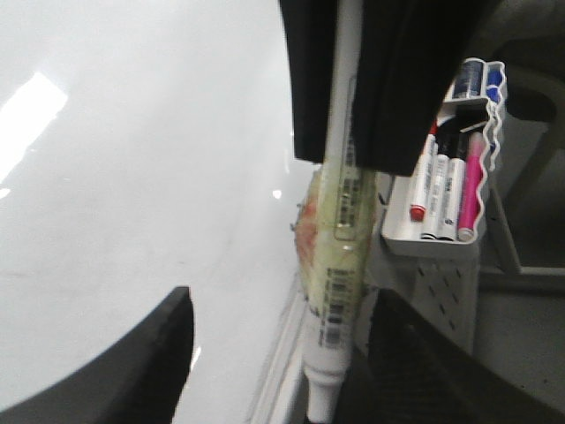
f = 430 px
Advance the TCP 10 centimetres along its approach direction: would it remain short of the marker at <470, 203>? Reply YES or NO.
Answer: YES.
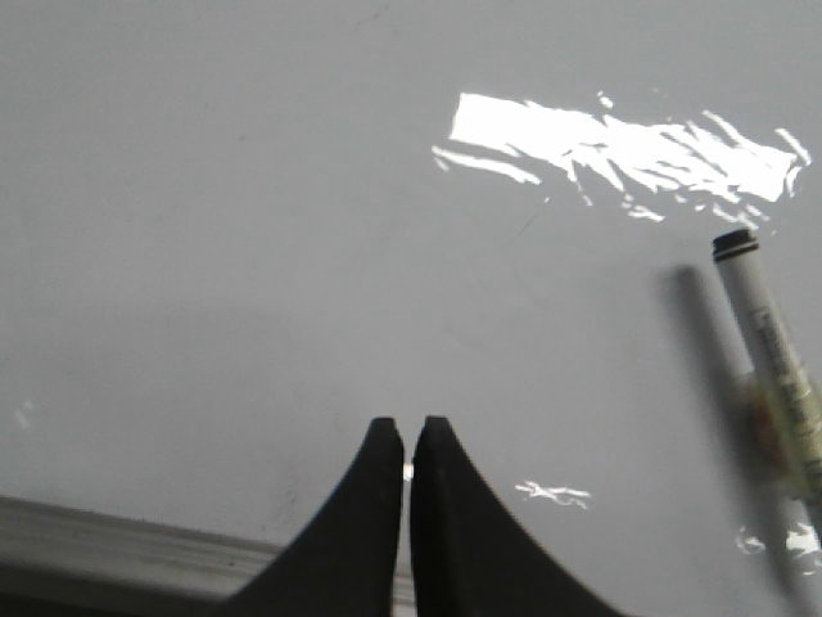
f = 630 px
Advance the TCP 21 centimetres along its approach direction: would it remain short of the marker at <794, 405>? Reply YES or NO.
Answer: NO.
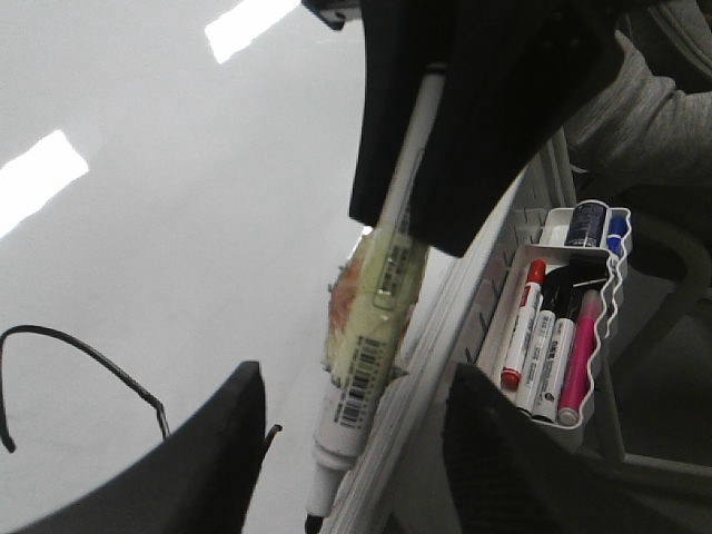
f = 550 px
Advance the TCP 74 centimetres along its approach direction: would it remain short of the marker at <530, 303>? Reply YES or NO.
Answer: NO.
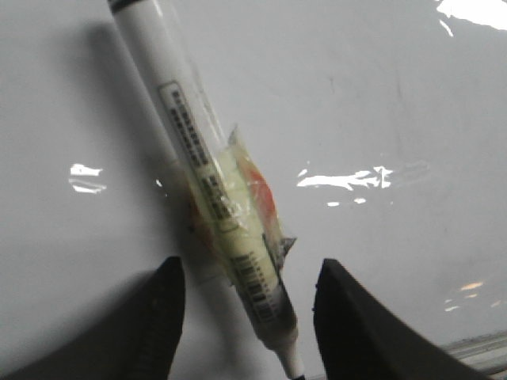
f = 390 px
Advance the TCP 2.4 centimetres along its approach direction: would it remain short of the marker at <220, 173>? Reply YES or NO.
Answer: NO.
